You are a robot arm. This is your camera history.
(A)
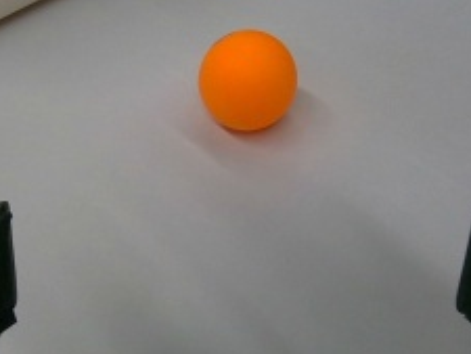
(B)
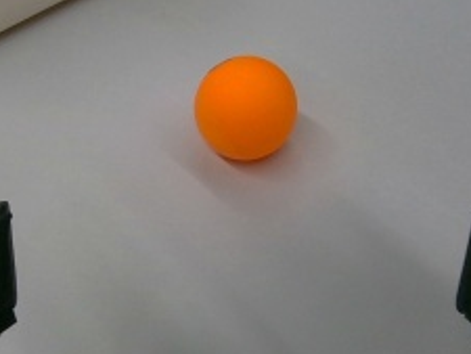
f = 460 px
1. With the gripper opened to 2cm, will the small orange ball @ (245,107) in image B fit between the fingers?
nope
